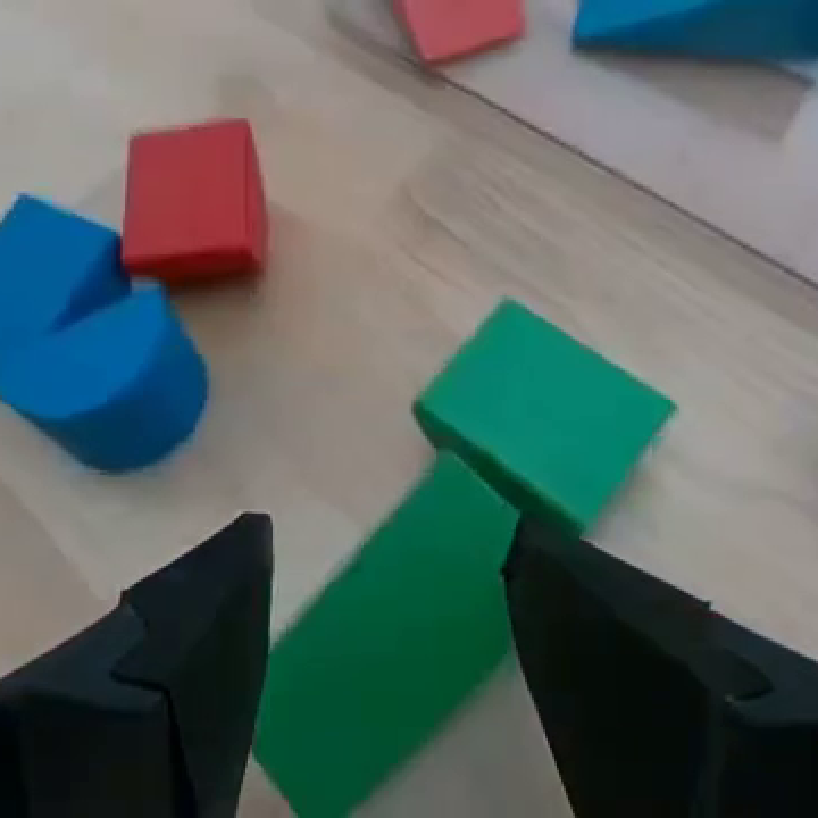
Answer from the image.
1. Is the gripper more to the left than the green cube seen at (541,419) is?
Options: No | Yes
Yes
2. Is the gripper more to the left than the red cube seen at (194,203) is?
Options: Yes | No
No
3. Tell me how to nudge the arm so it's aiming right at the long green block seen at (391,614).
Options: left by 0.0 centimeters, then down by 2.2 centimeters | left by 0.0 centimeters, then up by 2.2 centimeters
left by 0.0 centimeters, then down by 2.2 centimeters
4. Based on the hand-eye camera, up or down to aim at the red cube seen at (194,203)?
Options: up | down
up
5. remaining fingertip advance to the long green block seen at (391,614)?
Options: 1.2 centimeters | 2.7 centimeters
1.2 centimeters
6. how much further forward from the gripper tips to the red cube seen at (194,203)
Options: 7.7 centimeters | 14.5 centimeters
7.7 centimeters
7. how far in front of the tool tip is the green cube seen at (541,419), along the approach
Options: 1.6 centimeters | 2.8 centimeters
2.8 centimeters
